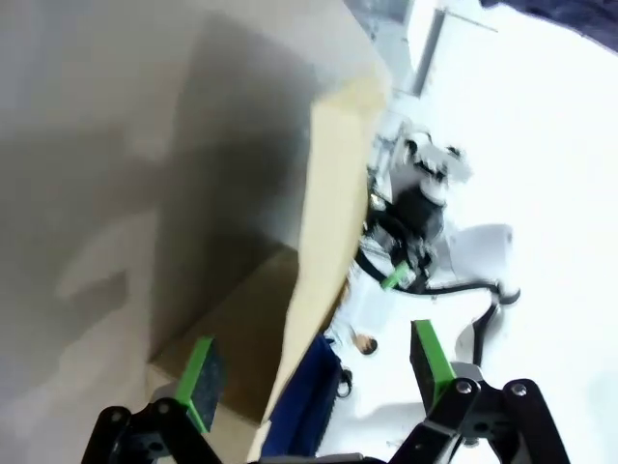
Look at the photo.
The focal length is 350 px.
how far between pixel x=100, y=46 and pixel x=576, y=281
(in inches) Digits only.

118.9

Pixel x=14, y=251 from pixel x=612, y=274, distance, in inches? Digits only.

122.6

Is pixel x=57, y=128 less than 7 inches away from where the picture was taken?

Yes.

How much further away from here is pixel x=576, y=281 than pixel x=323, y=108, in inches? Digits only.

80.5

